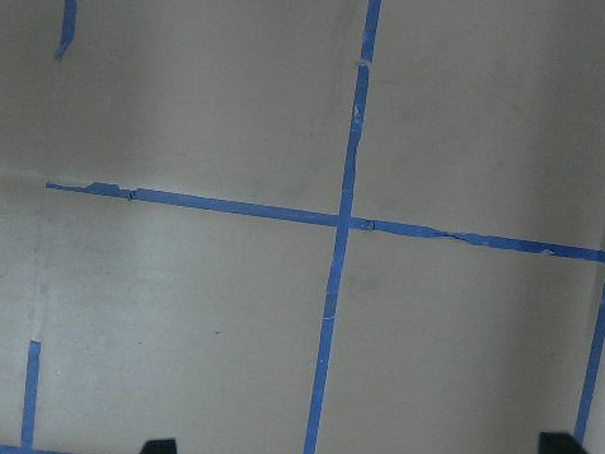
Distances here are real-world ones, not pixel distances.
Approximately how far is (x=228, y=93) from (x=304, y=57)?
0.227 feet

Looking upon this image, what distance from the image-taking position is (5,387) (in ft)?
1.677

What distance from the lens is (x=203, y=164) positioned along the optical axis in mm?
492

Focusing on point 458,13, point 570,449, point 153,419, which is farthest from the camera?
point 153,419

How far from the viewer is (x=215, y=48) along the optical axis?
1.584ft

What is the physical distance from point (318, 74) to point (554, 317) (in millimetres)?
292

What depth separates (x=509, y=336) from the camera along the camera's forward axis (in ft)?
1.671

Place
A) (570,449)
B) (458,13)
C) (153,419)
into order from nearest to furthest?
(570,449), (458,13), (153,419)

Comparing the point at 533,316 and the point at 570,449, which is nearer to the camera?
the point at 570,449

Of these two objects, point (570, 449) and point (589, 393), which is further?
point (589, 393)

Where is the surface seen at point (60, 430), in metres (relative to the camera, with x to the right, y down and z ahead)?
(-0.211, 0.178, 0.516)

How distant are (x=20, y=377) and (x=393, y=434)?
0.328 m

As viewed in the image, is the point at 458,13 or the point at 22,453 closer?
the point at 458,13

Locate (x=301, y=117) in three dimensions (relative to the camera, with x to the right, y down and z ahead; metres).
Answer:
(0.000, -0.091, 0.489)

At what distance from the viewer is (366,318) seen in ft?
1.663

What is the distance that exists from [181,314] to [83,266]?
0.301ft

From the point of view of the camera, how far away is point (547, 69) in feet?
1.595

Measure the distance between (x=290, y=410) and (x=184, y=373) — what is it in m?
0.097

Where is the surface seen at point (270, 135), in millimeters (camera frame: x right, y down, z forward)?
(-27, -76, 490)

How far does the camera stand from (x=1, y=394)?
0.512 meters

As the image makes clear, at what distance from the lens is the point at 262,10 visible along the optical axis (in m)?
0.480

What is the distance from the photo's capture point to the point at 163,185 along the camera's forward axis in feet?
1.621

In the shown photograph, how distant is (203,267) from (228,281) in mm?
24
